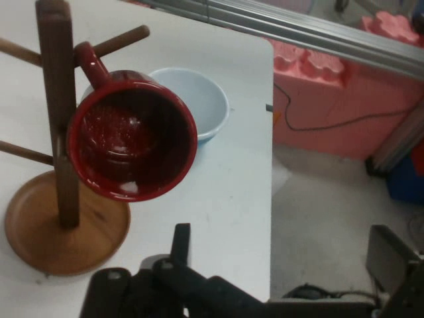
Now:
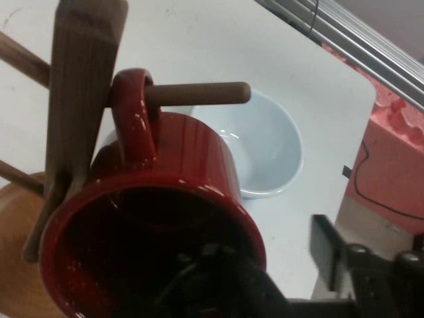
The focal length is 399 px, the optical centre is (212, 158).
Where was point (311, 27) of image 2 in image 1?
[208, 16]
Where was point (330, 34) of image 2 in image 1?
[226, 17]
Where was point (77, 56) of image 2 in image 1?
[51, 35]
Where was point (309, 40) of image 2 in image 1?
[208, 24]
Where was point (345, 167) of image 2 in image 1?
[267, 105]
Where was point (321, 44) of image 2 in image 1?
[221, 26]
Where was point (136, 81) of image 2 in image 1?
[85, 47]
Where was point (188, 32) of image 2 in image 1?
hidden
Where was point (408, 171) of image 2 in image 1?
[334, 106]
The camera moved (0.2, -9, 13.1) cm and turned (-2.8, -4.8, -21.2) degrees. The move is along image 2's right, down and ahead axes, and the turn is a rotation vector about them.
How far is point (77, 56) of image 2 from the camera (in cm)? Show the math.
In image 1: (51, 35)
Lens distortion: small
Corrected for the turn = (51, 35) rotated by (2.8, 4.8, 21.2) degrees = (143, -27)
Shift in y = -27 - 56 = -83 px
Pixels from centre = -27 - 158 = -185 px
Depth = (focal length × move down - pixels from centre × move ahead) / shift = (399 × (-9) - (-185) × 13.1) / (-83) = (-3591 - (-2423.5)) / (-83) = -1167.5 / (-83) = 14.1 cm
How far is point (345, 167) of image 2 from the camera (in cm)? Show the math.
In image 1: (267, 105)
Lens distortion: small
Corrected for the turn = (267, 105) rotated by (2.8, 4.8, 21.2) degrees = (321, 115)
Shift in y = 115 - 167 = -52 px
Pixels from centre = 115 - 158 = -43 px
Depth = (focal length × move down - pixels from centre × move ahead) / shift = (399 × (-9) - (-43) × 13.1) / (-52) = (-3591 - (-563.3)) / (-52) = -3027.7 / (-52) = 58.2 cm
